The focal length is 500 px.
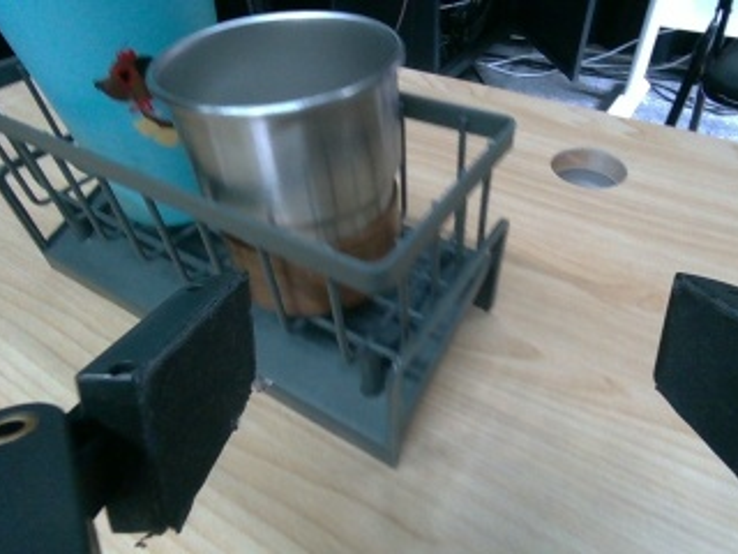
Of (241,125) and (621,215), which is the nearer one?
(241,125)

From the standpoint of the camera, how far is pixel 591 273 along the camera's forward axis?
259mm

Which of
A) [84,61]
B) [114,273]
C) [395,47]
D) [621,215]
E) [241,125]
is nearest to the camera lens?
[241,125]

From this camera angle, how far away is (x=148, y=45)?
0.179 meters

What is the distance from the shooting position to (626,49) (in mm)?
1792

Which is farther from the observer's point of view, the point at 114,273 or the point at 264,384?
the point at 114,273

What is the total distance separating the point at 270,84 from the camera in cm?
17.4

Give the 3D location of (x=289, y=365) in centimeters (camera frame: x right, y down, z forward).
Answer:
(-3.3, 3.7, 21.3)

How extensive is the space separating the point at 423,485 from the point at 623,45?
187.9 centimetres

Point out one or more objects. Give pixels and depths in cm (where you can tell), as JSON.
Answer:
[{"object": "steel cup", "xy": [287, 128], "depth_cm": 13.3}, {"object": "rack", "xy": [441, 248]}, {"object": "teal cup", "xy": [79, 70], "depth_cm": 18.0}]

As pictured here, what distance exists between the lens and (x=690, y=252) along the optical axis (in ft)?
0.866

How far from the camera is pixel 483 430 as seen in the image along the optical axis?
7.94 inches

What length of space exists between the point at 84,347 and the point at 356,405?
14.3 cm

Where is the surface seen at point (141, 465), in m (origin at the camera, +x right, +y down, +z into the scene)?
(-0.028, 0.023, 0.064)

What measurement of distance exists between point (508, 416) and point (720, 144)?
279 mm

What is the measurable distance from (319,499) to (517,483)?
0.075 meters

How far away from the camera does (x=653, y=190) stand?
30.7 cm

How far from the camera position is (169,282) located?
252mm
